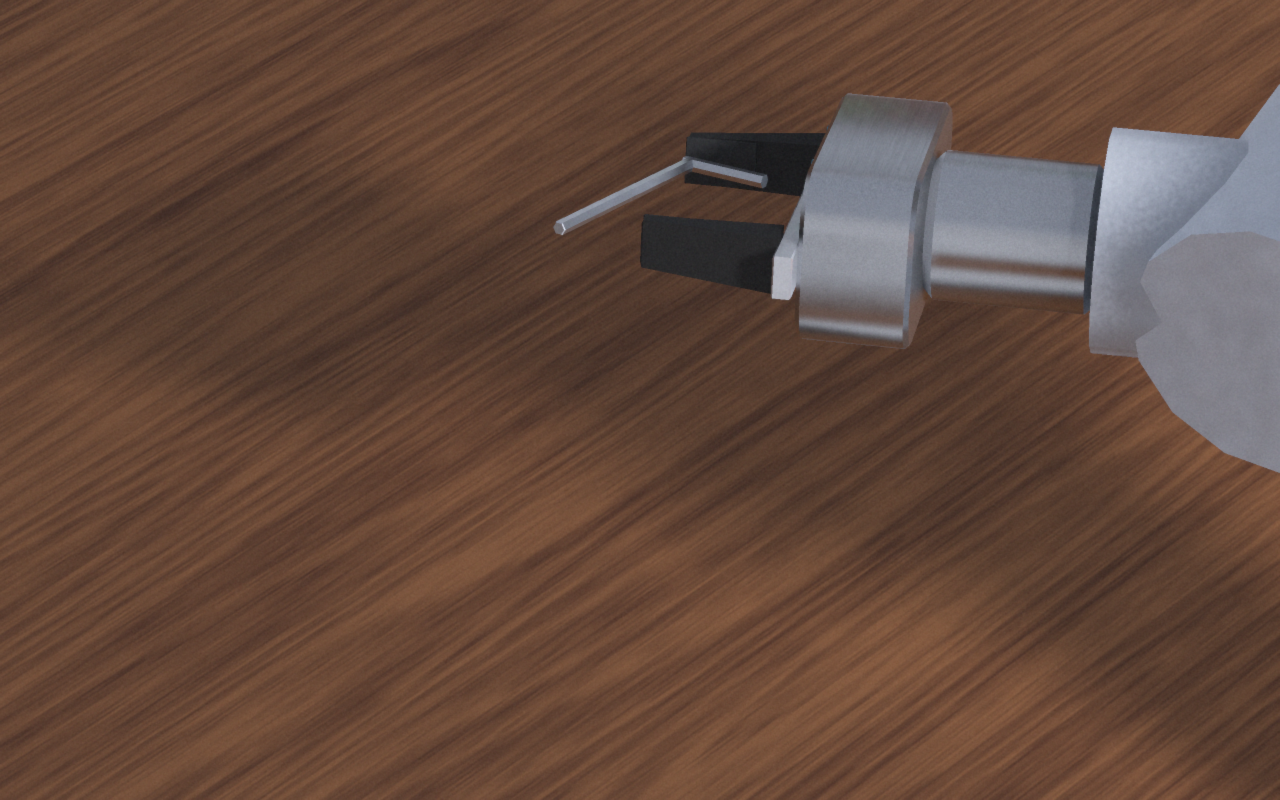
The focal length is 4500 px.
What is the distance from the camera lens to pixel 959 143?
176.5 cm

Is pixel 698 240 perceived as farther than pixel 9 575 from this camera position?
No

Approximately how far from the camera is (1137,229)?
1.339m

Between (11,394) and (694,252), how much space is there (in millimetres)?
401

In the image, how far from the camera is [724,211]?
173.5 cm

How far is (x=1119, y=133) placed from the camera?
1.364m

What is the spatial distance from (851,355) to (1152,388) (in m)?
0.112

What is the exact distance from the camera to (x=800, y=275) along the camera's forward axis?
1.341 meters

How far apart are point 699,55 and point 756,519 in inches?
10.71

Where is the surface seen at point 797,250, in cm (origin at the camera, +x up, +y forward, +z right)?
(4.4, 133.8, 4.7)

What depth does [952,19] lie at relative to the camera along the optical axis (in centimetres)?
182.4

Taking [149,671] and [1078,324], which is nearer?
[149,671]

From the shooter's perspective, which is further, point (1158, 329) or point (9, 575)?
point (9, 575)

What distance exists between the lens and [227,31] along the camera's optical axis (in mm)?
1824

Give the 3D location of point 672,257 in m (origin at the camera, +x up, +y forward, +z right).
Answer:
(0.043, 1.353, 0.010)

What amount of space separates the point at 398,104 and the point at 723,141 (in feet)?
1.260

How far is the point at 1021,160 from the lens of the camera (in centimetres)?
137.0
